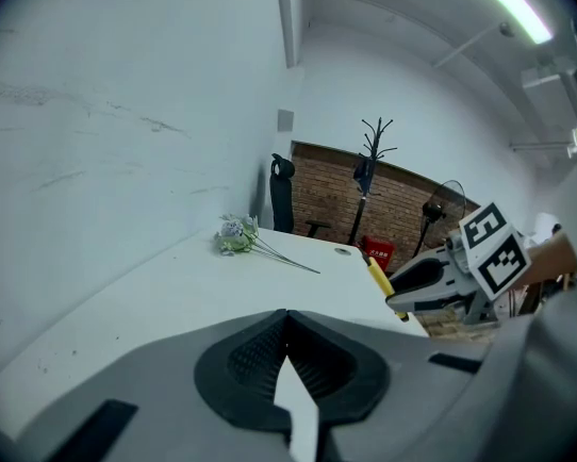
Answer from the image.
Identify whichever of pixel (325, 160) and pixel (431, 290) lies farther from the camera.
pixel (325, 160)
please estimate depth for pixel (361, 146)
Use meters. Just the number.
1.59
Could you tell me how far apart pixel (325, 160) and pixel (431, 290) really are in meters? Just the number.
1.90
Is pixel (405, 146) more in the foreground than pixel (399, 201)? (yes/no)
Yes.
